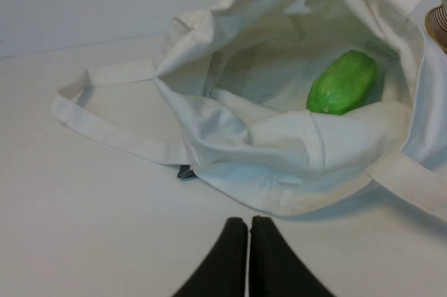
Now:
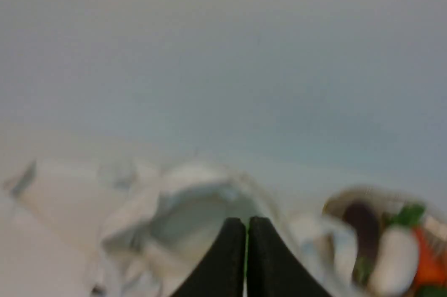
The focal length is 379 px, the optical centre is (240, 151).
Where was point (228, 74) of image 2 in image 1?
out of view
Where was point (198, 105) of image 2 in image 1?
out of view
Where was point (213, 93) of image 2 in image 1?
out of view
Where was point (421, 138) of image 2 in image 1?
out of view
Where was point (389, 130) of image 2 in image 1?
out of view
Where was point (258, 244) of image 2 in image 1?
on the gripper
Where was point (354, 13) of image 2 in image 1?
out of view
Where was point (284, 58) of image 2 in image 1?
out of view
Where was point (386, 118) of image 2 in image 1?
out of view
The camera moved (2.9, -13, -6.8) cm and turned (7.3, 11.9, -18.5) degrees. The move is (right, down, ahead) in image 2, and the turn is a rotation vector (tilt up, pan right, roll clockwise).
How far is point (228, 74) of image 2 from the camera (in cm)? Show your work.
Same point in image 1: out of view, so can't triangulate
Depth by eye ≈ 54.4 cm
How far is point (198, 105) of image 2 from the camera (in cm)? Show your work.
Same point in image 1: out of view, so can't triangulate
Depth by eye ≈ 57.4 cm
